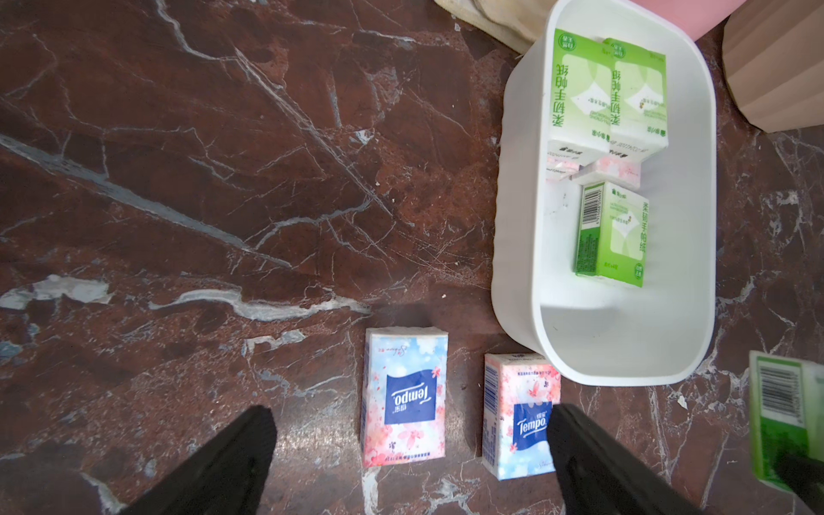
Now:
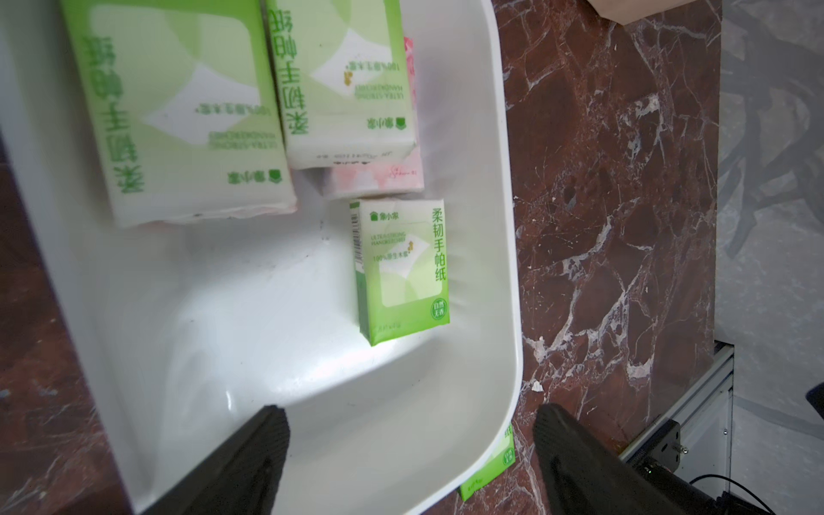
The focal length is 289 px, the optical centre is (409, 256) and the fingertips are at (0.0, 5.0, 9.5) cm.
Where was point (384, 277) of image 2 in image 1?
[613, 230]
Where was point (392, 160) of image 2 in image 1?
[632, 161]
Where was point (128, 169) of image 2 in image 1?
[559, 116]
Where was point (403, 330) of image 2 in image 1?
[617, 274]
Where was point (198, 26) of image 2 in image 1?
[596, 67]
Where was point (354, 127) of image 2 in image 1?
[640, 128]
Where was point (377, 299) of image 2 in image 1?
[606, 244]
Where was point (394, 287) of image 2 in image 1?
[617, 240]
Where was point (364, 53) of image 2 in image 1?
[650, 96]
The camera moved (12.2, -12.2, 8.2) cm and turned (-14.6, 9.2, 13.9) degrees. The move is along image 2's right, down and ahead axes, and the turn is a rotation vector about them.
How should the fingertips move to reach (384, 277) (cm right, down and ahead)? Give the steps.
Same point in image 1: (613, 230)
Lens distortion: small
Without the rotation = (613, 230) rotated by (14.6, -9.2, -13.9) degrees = (542, 116)
Disparity in y = 116 - 277 = -161 px
Pixels from centre = 116 - 256 = -140 px
Depth = (focal length × move down - pixels from centre × move ahead) / disparity = (289 × (-12.2) - (-140) × 8.2) / (-161) = (-3525.8 - (-1148)) / (-161) = -2377.8 / (-161) = 14.8 cm
Right of the camera = (x - centre x) × depth / focal length = (384 - 409) × 14.8 / 289 = -1.3 cm
Down from the camera = (y - centre y) × depth / focal length = (277 - 256) × 14.8 / 289 = 1.1 cm
Offset = (right, down, depth) - fingertips = (-1.3, 1.1, 14.8) - (0.0, 5.0, 9.5) = (-1.3, -3.9, 5.3) cm
Between the fingers? no
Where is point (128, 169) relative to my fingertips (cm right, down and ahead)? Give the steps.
Same point in image 1: (559, 116)
Lens distortion: small
Without the rotation = (559, 116) rotated by (14.6, -9.2, -13.9) degrees = (476, -9)
Disparity in x = 476 - 128 = 348 px
Pixels from centre = 476 - 409 = 67 px
Depth = (focal length × move right - pixels from centre × move ahead) / disparity = (289 × 12.2 - 67 × 8.2) / 348 = (3525.8 - 549.4) / 348 = 2976.4 / 348 = 8.6 cm
Right of the camera ≈ -8.4 cm
Down from the camera ≈ -2.4 cm
Offset = (right, down, depth) - fingertips = (-8.4, -2.4, 8.6) - (0.0, 5.0, 9.5) = (-8.4, -7.4, -0.9) cm
Between the fingers? no
